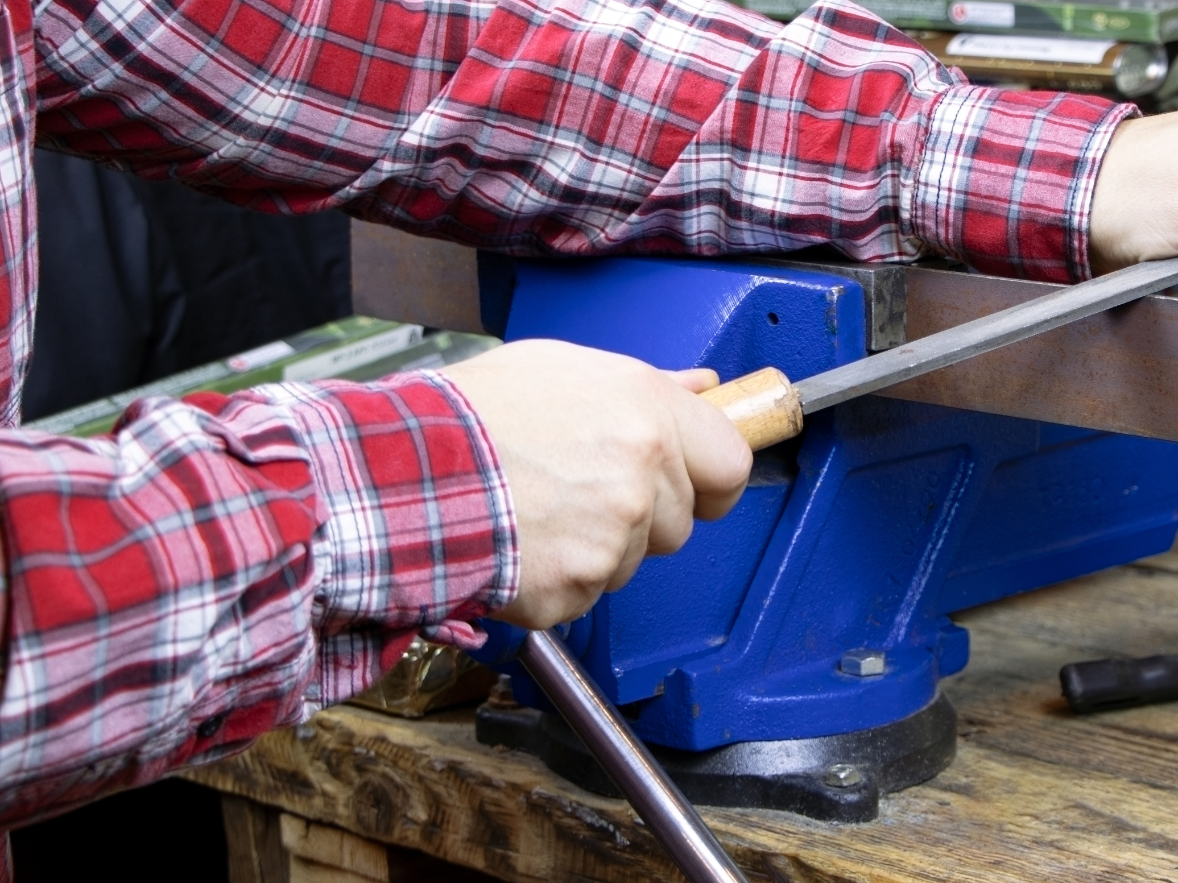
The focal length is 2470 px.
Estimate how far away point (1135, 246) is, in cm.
119.7
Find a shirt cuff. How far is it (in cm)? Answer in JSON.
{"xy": [404, 506], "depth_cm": 94.9}
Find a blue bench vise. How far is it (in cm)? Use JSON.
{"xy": [855, 518], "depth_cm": 125.2}
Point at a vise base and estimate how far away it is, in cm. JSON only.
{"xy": [755, 764], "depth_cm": 124.8}
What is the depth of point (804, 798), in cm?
123.7
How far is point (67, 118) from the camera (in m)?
1.202
